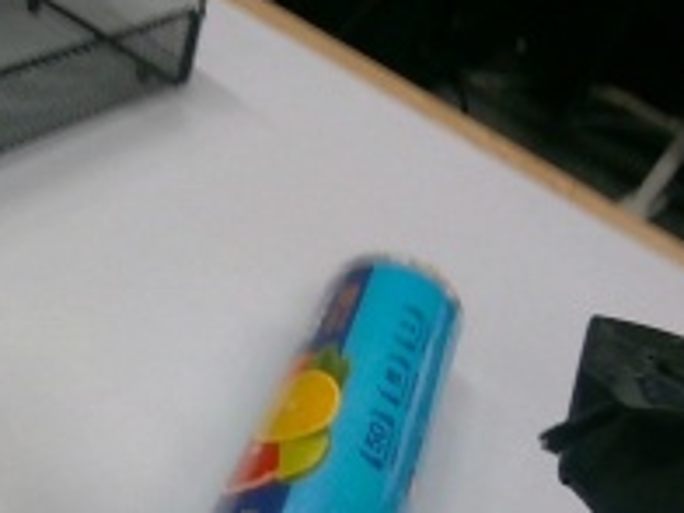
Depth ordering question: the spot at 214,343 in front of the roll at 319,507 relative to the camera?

no

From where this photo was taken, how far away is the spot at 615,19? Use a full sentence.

In camera coordinates, the spot at 615,19 has a depth of 80.0 inches.

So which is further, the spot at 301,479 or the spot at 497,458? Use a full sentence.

From the camera's viewpoint, the farther of the spot at 301,479 and the spot at 497,458 is the spot at 497,458.

